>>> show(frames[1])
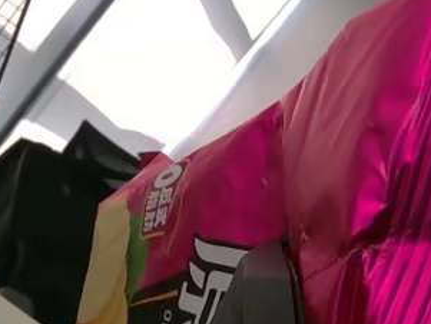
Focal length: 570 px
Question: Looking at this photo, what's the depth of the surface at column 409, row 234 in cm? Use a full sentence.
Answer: In this image, the depth of the surface at column 409, row 234 is roughly 6.7 centimeters.

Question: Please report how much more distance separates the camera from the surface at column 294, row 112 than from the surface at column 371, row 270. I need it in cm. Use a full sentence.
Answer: From the camera, the surface at column 294, row 112 is more distant than the surface at column 371, row 270 by 4.4 centimeters.

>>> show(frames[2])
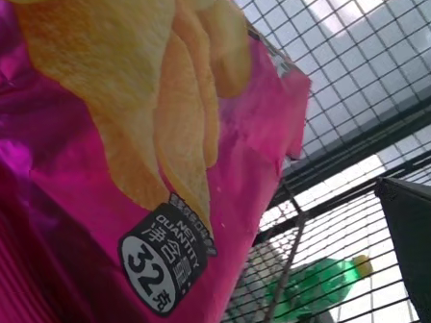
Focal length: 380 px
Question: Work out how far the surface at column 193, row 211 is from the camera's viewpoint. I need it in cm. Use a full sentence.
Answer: The range from the camera to the surface at column 193, row 211 is 8.6 centimeters.

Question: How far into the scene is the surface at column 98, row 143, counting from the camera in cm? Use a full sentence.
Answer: The distance from the camera to the surface at column 98, row 143 is 7.0 centimeters.

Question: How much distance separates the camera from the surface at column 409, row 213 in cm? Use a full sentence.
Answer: Measured from the camera, the surface at column 409, row 213 is 8.7 centimeters away.

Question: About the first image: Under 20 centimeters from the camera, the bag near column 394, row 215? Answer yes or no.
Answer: Yes

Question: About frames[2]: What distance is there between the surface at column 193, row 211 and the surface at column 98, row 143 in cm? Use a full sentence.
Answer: The straight-line distance between the surface at column 193, row 211 and the surface at column 98, row 143 is 2.8 centimeters.

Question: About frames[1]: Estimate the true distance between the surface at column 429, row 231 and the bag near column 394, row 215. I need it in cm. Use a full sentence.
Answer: The distance from the surface at column 429, row 231 to the bag near column 394, row 215 is 0.5 centimeters.

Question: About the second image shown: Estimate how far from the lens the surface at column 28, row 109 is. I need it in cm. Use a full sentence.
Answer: The z-distance from the camera to the surface at column 28, row 109 is 6.4 centimeters.

